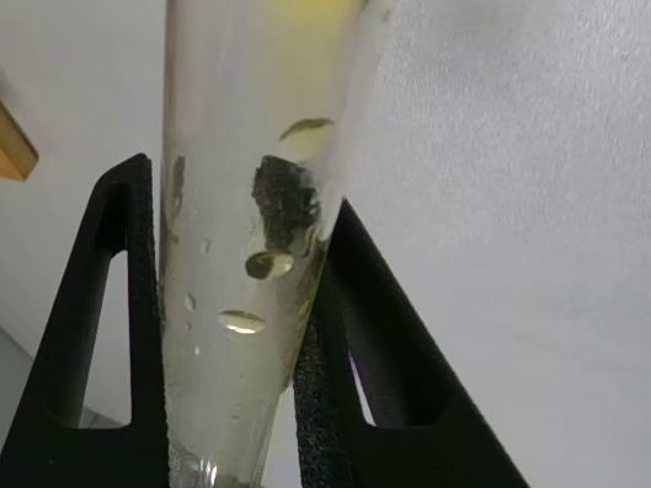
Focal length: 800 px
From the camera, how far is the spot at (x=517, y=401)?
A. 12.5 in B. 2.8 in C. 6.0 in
A. 12.5 in

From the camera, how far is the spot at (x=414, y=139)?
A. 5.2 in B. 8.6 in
B. 8.6 in

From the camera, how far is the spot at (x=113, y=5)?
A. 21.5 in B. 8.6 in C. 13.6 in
B. 8.6 in

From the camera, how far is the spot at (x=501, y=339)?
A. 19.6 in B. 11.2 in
B. 11.2 in

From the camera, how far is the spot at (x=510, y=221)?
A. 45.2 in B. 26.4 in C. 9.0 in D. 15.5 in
C. 9.0 in

